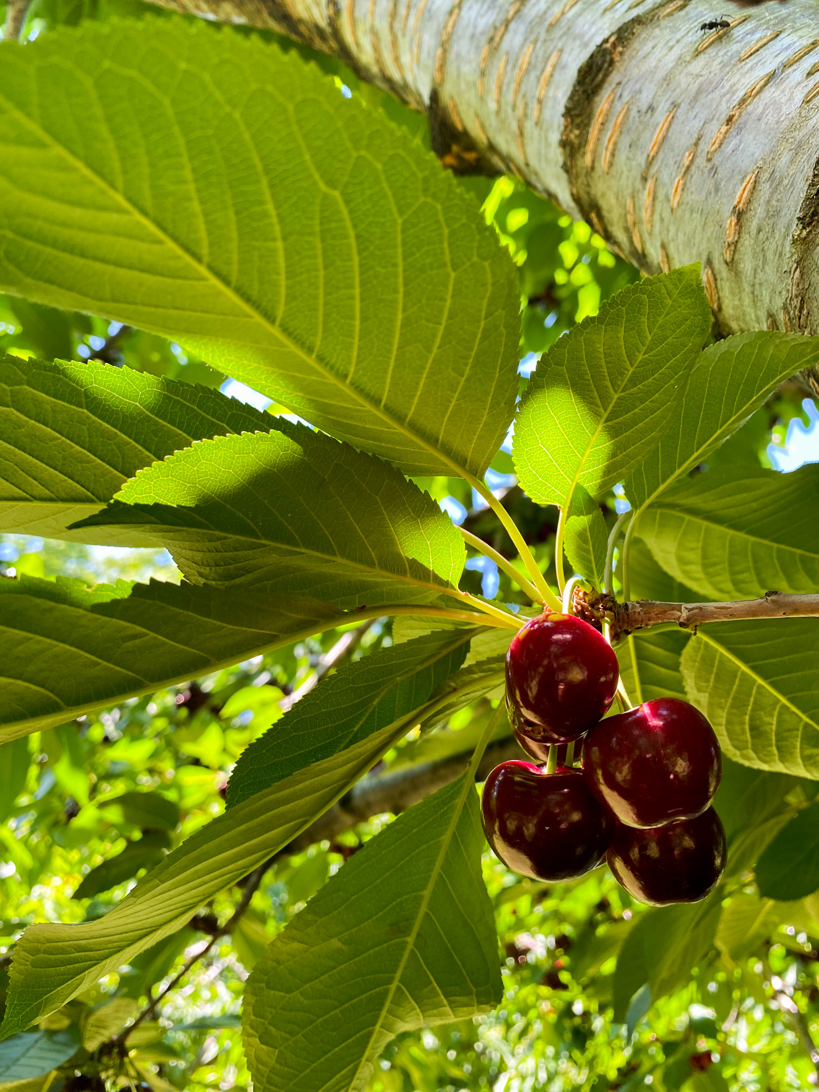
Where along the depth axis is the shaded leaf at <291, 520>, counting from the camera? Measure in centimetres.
18.6 centimetres.

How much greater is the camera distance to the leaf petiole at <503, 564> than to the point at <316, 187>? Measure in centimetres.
6.6 centimetres.

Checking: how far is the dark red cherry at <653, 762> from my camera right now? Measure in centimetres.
18.1 centimetres.

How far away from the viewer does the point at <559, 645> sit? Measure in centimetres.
18.3 centimetres.

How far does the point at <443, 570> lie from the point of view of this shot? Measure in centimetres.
20.4 centimetres.

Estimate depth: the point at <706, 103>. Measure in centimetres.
23.3 centimetres.

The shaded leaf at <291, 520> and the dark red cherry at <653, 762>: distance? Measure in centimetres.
7.3 centimetres.

